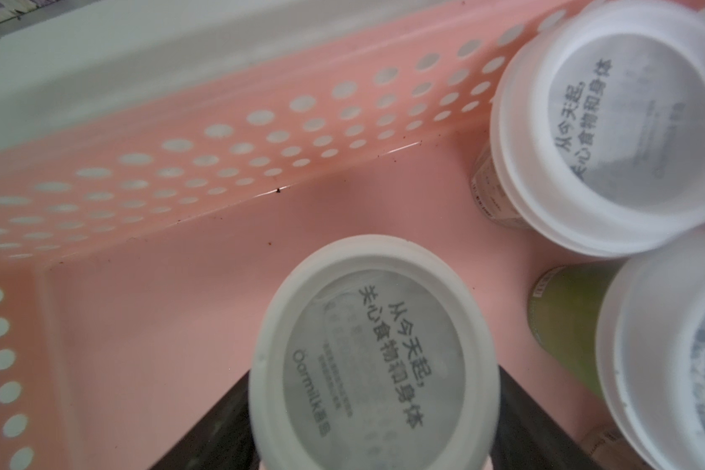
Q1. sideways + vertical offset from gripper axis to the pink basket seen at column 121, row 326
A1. 14 centimetres to the left / 3 centimetres down

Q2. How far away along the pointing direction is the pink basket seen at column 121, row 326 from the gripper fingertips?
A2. 5 centimetres

